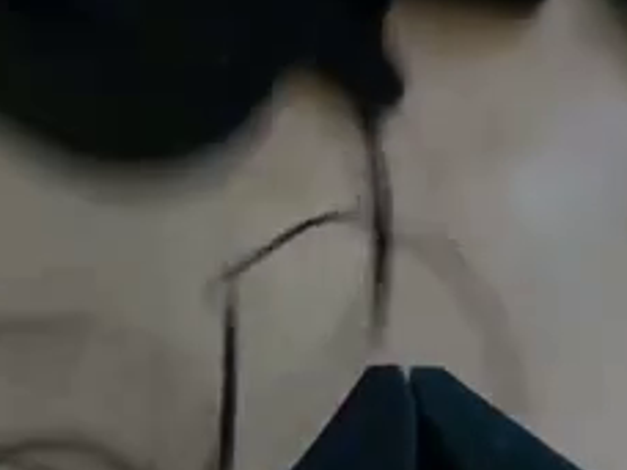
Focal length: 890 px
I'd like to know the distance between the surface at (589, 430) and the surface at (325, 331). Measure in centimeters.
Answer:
8.6 cm.
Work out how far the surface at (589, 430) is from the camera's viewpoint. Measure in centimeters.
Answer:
26.9 cm.
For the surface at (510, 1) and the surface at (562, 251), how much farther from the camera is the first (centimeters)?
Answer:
6.5 cm.
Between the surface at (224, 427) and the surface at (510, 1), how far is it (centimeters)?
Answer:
22.5 cm.
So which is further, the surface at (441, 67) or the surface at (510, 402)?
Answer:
The surface at (441, 67).
